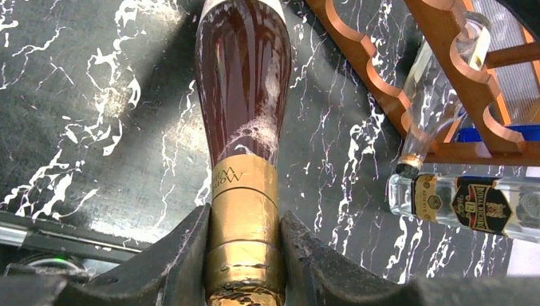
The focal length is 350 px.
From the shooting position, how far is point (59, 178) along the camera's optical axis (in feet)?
0.957

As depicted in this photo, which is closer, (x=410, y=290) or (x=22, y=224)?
(x=410, y=290)

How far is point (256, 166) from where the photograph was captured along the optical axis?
133 millimetres

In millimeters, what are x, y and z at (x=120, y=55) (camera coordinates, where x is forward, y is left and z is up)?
(319, 141, 91)

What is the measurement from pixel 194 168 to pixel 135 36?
141 millimetres

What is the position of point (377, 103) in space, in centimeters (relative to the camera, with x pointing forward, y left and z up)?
(51.5, -15.6, 7.1)

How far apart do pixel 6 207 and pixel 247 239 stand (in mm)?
264

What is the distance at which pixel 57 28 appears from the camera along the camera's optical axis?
0.290 m

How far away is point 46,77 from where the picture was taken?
0.939 feet

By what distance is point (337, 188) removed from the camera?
47.4 cm

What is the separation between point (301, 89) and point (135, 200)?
0.237m

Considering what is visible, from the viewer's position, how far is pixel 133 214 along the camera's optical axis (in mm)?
327

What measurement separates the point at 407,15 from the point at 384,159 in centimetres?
22.7

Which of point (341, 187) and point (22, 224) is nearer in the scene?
point (22, 224)

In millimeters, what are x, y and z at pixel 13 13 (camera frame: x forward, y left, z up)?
(273, 211, 115)

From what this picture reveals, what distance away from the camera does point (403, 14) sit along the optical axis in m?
0.543

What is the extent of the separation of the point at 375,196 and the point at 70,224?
0.400 m

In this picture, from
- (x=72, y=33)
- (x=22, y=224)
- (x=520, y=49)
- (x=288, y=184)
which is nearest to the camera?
(x=22, y=224)

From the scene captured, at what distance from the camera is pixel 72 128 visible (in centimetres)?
29.8

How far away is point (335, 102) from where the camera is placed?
47.0 cm

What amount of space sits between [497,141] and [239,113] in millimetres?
415

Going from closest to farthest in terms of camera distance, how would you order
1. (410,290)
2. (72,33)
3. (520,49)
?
(410,290) → (72,33) → (520,49)

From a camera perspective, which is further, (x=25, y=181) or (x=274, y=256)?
(x=25, y=181)
